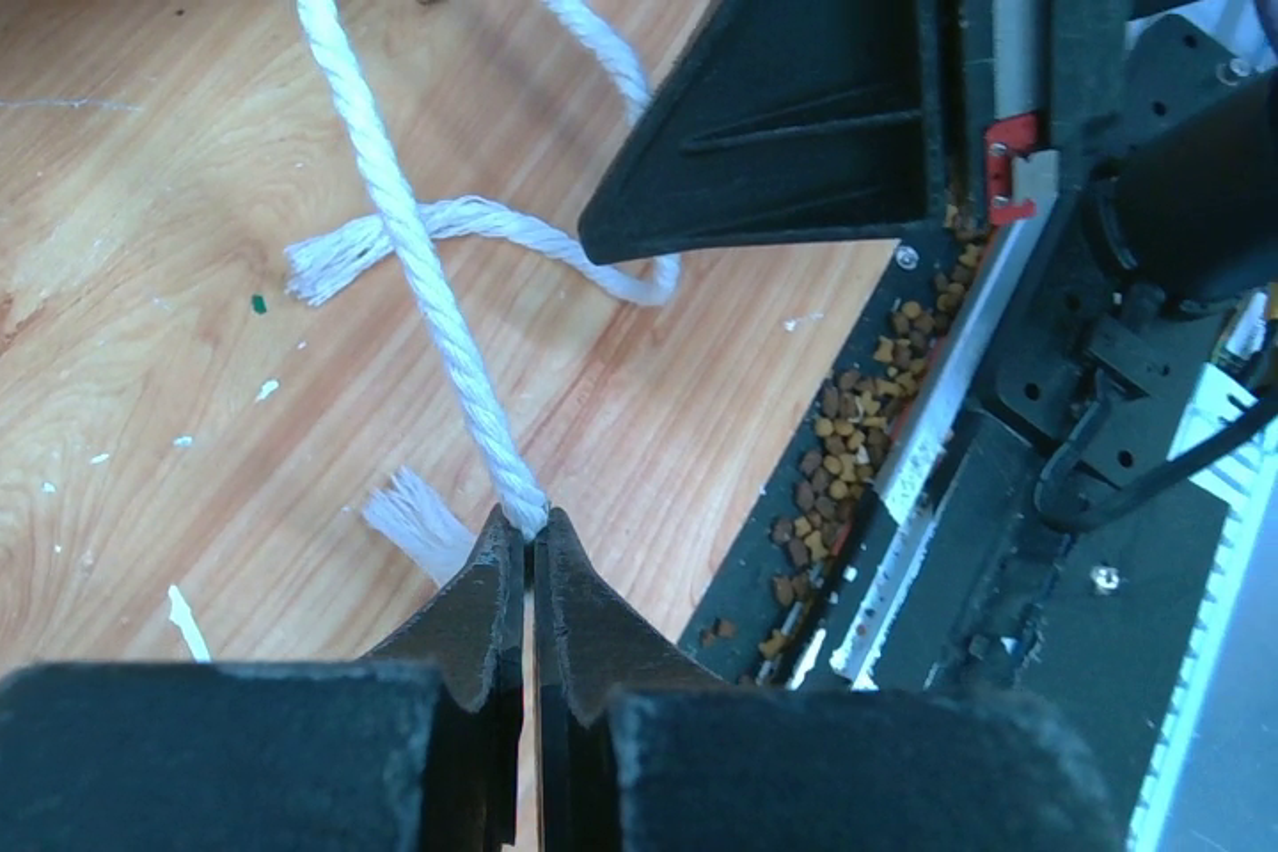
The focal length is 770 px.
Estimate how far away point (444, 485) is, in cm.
21.9
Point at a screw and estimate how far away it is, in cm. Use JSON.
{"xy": [1103, 575], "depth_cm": 24.8}
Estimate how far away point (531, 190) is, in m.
0.24
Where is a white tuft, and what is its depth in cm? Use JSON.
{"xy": [407, 513], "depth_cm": 21.5}
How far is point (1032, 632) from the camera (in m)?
0.24
